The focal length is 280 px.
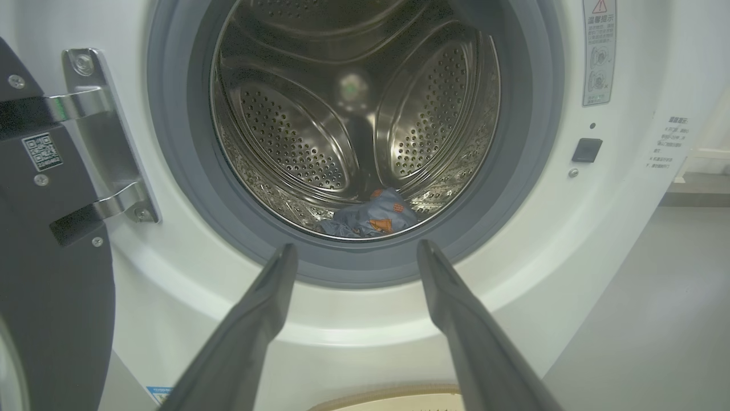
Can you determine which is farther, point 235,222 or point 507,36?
point 235,222

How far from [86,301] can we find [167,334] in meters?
0.134

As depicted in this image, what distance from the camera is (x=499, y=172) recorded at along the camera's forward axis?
0.270 m

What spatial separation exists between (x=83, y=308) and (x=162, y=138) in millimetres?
136

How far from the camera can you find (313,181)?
2.030 ft

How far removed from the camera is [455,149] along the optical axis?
1.936ft

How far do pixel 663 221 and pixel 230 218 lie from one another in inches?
61.46

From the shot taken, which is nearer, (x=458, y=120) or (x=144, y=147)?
(x=144, y=147)

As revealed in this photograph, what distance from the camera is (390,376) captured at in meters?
0.381

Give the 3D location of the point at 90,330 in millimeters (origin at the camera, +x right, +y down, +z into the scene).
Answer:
(-203, 81, 198)

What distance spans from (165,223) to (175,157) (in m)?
0.070

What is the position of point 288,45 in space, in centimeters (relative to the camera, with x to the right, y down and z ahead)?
(-13.2, -30.2, 47.5)

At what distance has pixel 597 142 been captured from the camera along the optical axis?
24.3 centimetres

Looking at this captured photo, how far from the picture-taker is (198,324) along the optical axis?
300 mm

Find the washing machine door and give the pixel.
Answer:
(51, 297)

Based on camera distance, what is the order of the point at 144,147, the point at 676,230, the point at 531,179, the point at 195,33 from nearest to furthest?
the point at 195,33 < the point at 144,147 < the point at 531,179 < the point at 676,230

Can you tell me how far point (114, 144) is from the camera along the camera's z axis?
0.680ft

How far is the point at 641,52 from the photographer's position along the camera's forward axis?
0.662 ft
